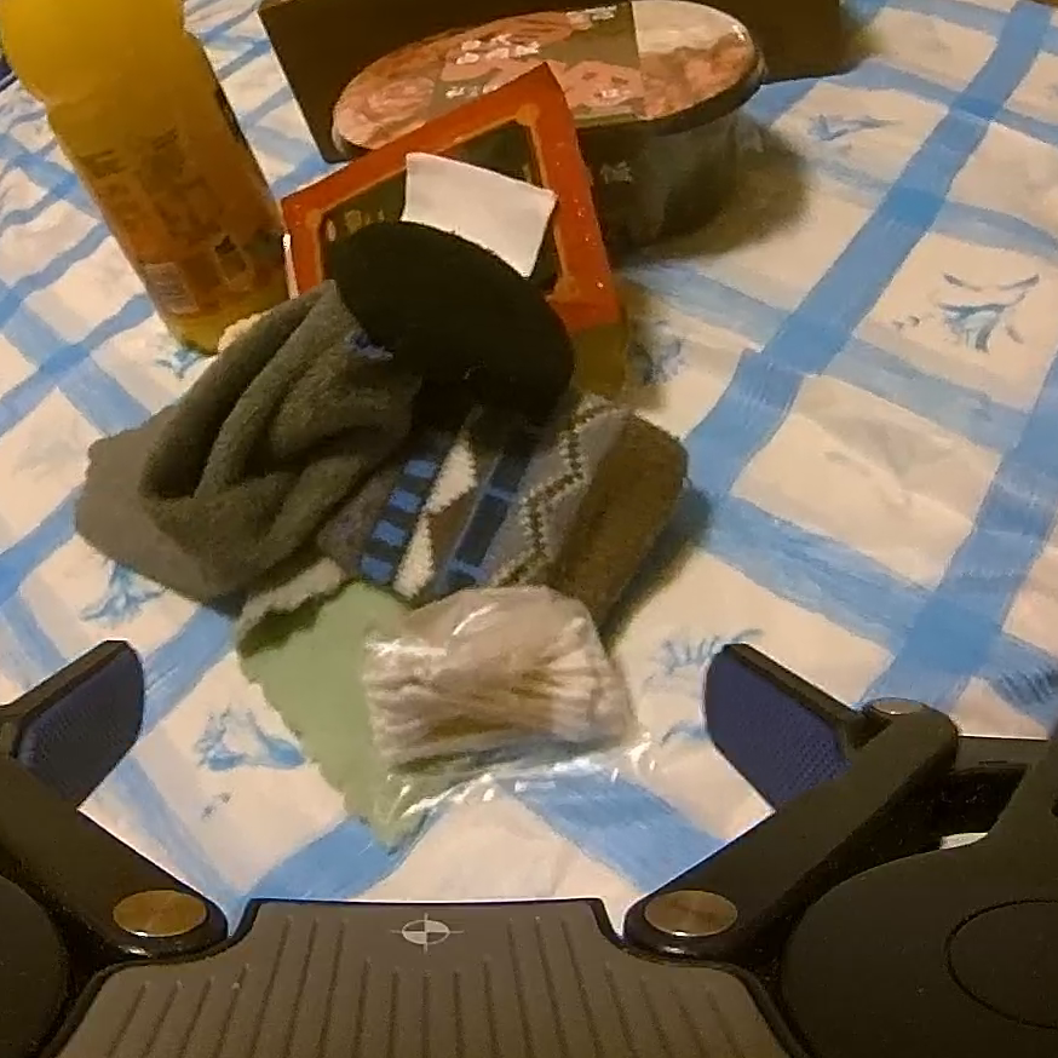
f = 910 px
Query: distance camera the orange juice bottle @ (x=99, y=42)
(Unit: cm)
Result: 36.6 centimetres
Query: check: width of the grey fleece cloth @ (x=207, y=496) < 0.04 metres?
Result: No
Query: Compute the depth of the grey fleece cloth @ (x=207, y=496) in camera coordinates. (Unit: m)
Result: 0.321 metres
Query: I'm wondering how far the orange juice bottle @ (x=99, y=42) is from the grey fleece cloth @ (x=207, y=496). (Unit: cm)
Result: 21.6 centimetres
